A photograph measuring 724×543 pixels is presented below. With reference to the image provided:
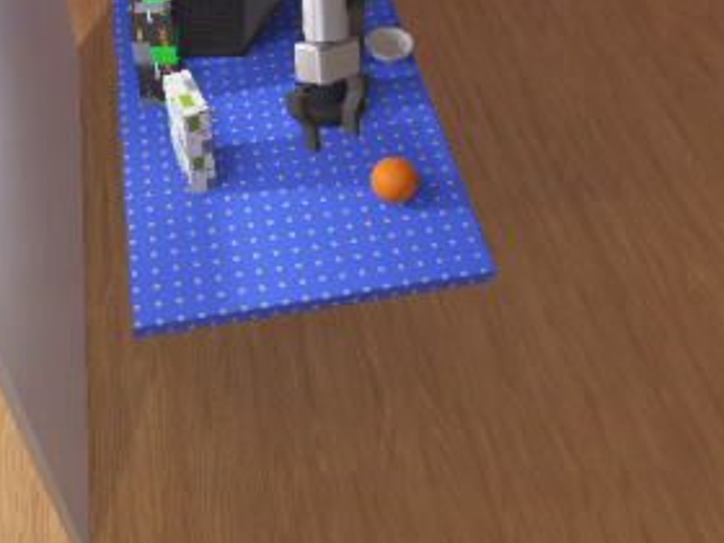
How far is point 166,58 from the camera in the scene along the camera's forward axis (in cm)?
155.5

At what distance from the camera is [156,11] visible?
1.476m

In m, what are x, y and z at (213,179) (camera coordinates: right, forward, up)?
(-0.239, 1.515, 0.147)

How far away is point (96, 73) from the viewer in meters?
2.774

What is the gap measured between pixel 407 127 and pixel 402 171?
0.580 feet

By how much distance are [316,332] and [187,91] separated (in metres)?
0.972

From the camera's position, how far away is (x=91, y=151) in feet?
8.493

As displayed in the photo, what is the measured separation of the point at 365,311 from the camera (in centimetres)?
231.8

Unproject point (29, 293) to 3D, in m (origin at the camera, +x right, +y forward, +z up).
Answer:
(-0.556, 1.607, -0.035)

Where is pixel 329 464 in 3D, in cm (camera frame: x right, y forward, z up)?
(-7.0, 208.8, -40.2)

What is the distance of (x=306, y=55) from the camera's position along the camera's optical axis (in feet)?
3.380

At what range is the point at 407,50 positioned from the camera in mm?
1732

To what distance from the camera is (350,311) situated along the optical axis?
231.6 centimetres

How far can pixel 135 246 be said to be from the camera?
1.457 meters
